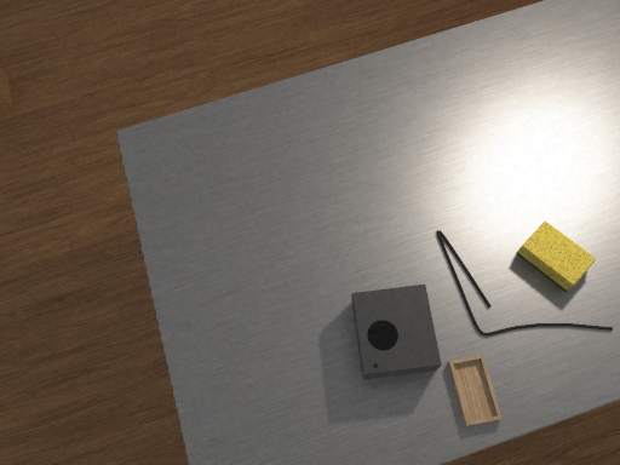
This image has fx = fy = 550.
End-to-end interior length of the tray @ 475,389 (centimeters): 7.8
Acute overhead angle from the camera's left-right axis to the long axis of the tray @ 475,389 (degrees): 80
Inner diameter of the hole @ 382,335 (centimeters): 4.2
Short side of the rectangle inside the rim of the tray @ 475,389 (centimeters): 3.9
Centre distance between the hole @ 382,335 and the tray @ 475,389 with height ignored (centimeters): 14.3
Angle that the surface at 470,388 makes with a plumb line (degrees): 90
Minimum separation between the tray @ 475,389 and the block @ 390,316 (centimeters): 1.8
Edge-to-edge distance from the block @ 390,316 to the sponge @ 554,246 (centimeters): 16.1
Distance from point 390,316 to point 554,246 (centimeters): 26.9
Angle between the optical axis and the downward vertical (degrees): 23
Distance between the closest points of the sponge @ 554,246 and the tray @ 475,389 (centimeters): 15.9
